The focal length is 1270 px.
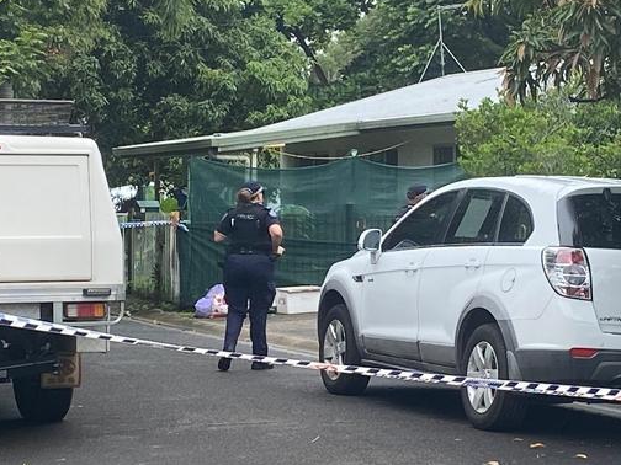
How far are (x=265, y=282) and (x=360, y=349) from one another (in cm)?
220

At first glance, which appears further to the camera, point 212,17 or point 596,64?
point 212,17

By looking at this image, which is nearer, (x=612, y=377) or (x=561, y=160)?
(x=612, y=377)

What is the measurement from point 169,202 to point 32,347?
39.7 ft

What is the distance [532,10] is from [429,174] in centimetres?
835

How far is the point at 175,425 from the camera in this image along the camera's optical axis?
8946 mm

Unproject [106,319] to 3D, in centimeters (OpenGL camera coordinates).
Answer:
(-137, -58, -848)

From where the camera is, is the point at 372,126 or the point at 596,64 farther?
the point at 372,126

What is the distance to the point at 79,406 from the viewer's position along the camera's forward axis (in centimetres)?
993

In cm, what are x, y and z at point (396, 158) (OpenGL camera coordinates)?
(160, 139, -2368)

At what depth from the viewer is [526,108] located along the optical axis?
14687mm

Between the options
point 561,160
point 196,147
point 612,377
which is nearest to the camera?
point 612,377

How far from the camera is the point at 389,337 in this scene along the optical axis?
976cm

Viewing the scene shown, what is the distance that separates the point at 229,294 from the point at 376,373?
11.2 ft

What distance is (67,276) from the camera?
8.39m

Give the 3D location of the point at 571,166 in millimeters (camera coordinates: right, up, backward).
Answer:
(2898, 733, -14152)

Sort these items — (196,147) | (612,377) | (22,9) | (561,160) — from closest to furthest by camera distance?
(612,377) → (561,160) → (22,9) → (196,147)

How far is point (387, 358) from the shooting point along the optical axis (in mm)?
9850

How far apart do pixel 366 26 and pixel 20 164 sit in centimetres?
2968

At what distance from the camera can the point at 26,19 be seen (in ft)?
64.0

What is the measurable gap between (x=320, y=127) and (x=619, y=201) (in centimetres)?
1375

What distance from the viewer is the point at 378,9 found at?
36.6 m

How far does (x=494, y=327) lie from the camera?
8.42 m
